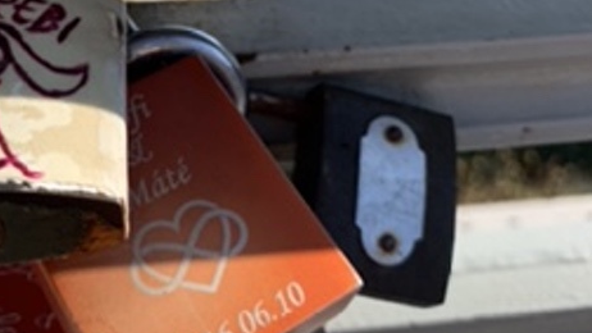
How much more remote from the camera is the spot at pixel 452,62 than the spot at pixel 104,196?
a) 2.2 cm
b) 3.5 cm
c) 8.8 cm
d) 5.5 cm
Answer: d
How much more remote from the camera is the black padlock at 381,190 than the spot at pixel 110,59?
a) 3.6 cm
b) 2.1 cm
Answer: a
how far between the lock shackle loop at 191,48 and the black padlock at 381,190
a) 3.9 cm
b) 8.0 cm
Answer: a
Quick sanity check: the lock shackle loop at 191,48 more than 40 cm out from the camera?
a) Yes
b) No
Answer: b
